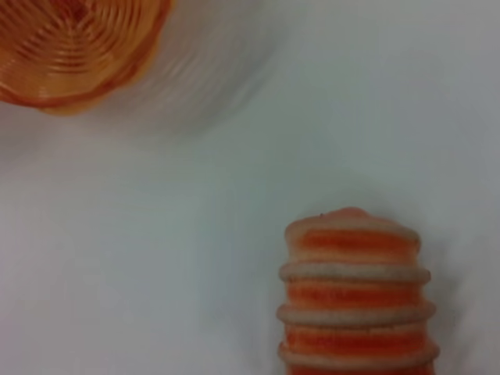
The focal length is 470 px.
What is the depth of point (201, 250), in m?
0.215
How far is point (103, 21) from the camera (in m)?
0.221
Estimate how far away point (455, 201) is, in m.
0.213
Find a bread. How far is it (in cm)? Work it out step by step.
Location: (355, 301)
Opposite edges: (285, 291), (423, 291)
Size in the image = 423 − 285 = 138 px
True size ≈ 5.2 cm
Depth = focal length × true size / size in the image = 470 × 5.2 / 138 = 17.7 cm
